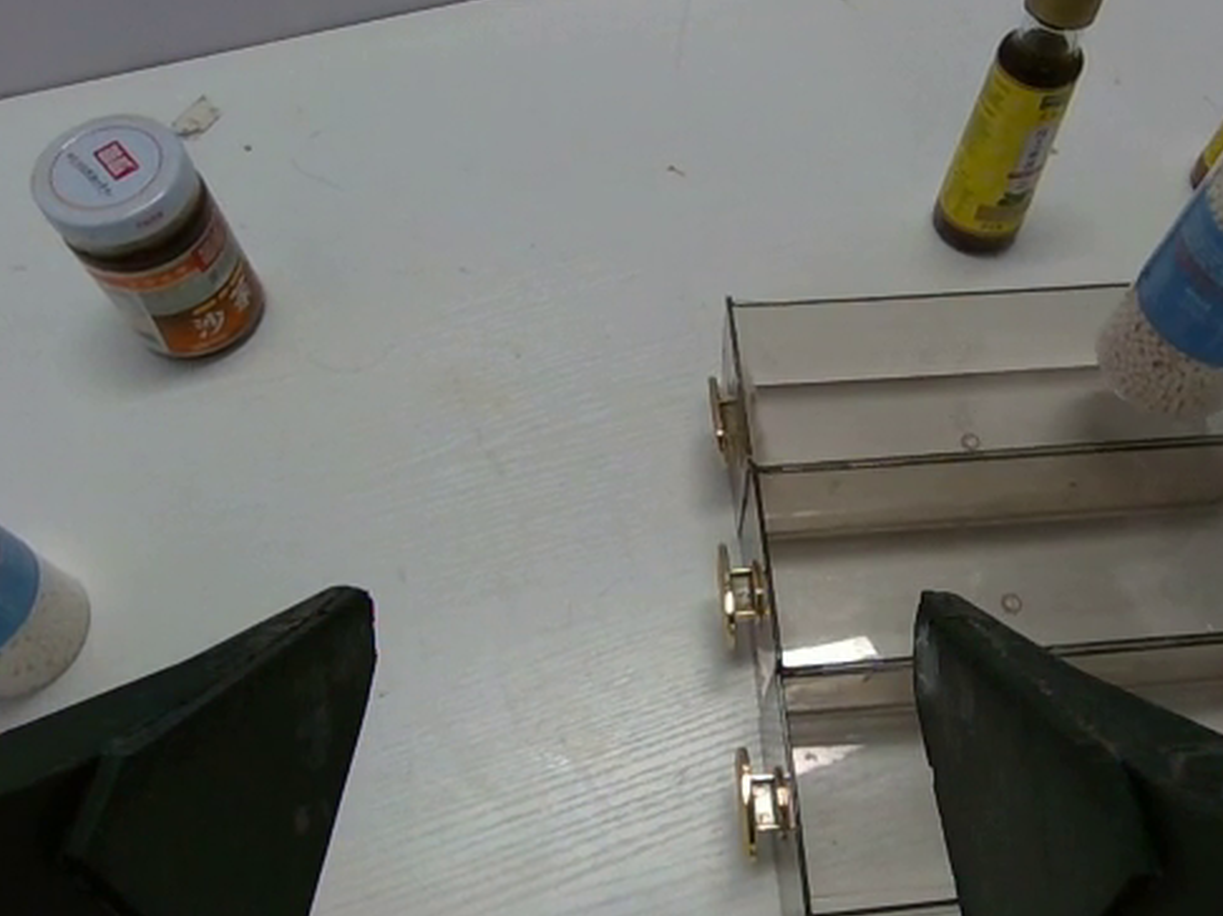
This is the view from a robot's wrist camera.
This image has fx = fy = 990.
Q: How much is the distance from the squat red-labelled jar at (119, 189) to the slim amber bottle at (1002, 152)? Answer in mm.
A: 377 mm.
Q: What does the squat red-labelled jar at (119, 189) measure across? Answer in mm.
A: 58 mm.
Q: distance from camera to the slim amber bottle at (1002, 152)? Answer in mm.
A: 445 mm.
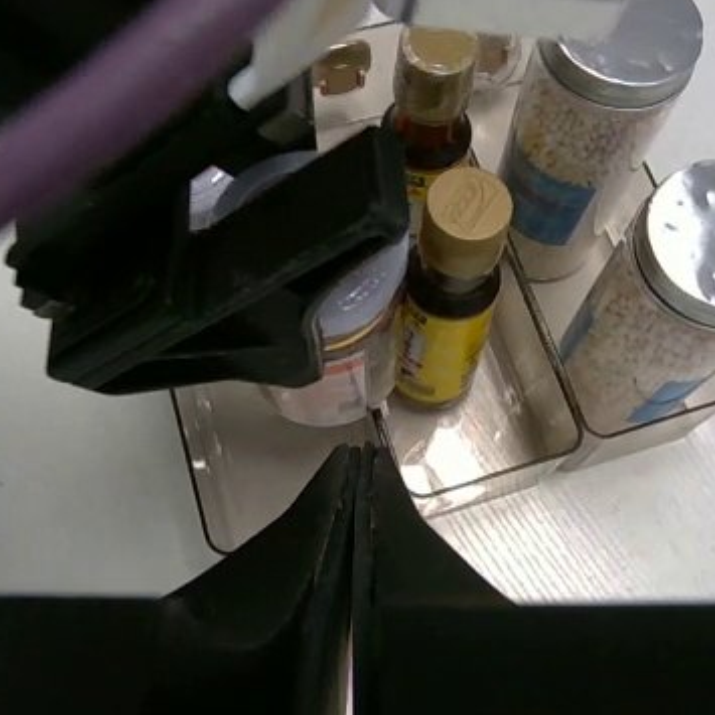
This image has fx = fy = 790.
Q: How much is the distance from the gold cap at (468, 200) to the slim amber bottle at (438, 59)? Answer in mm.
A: 55 mm.
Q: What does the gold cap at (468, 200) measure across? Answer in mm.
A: 27 mm.
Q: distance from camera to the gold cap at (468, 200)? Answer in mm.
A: 250 mm.
